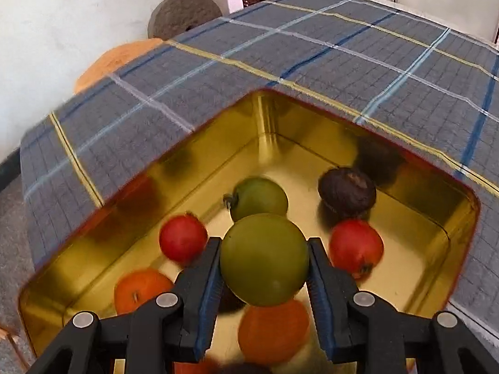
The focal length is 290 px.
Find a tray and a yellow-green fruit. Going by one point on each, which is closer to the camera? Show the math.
Tray: at (423, 214), depth ≈ 17.0 cm
Yellow-green fruit: at (264, 258), depth ≈ 9.5 cm
Comparison: 9.5 < 17.0
Closer: yellow-green fruit
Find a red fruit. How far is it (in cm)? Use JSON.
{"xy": [184, 237], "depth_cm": 16.0}
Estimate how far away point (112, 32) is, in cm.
122.8
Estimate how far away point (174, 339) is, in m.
0.064
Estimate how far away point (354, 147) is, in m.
0.184
